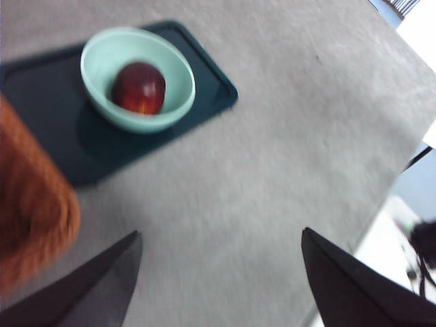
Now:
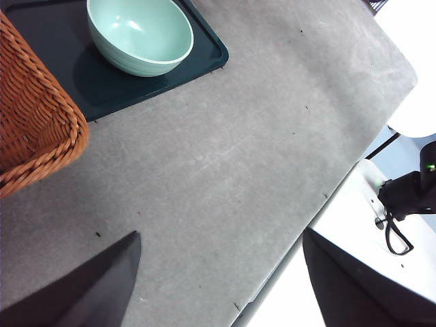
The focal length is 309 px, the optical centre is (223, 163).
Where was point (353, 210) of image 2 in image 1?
[381, 260]
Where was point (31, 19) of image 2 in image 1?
[27, 80]
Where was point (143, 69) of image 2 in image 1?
[142, 128]
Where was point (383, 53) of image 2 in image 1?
[408, 71]
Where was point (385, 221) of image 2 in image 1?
[419, 272]
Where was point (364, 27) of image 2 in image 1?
[387, 44]
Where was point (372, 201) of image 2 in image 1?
[402, 248]
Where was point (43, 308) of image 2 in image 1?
on the gripper
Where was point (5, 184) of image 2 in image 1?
out of view
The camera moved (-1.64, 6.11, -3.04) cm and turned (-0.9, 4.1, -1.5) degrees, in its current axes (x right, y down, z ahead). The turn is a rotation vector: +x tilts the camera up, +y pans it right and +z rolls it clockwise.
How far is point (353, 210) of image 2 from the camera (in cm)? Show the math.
In image 1: (381, 260)
Lens distortion: small
With the camera's turn undone = (381, 260) rotated by (0.9, -4.1, 1.5) degrees = (351, 255)
Disparity in y = 255 − 210 = 45 px
Pixels from centre = 255 − 163 = 92 px
Depth = (focal length × move down − pixels from centre × move ahead) ÷ disparity = (309 × 6.11 − 92 × (-3.04)) ÷ 45 = (1887.99 − (-279.68)) ÷ 45 = 2167.67 ÷ 45 = 48.2 cm
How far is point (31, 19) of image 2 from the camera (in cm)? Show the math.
In image 1: (27, 80)
Lens distortion: small
With the camera's turn undone = (27, 80) rotated by (0.9, -4.1, 1.5) degrees = (-4, 65)
Disparity in y = 65 − 19 = 46 px
Pixels from centre = 65 − 163 = -98 px
Depth = (focal length × move down − pixels from centre × move ahead) ÷ disparity = (309 × 6.11 − (-98) × (-3.04)) ÷ 46 = (1887.99 − 297.92) ÷ 46 = 1590.07 ÷ 46 = 34.6 cm
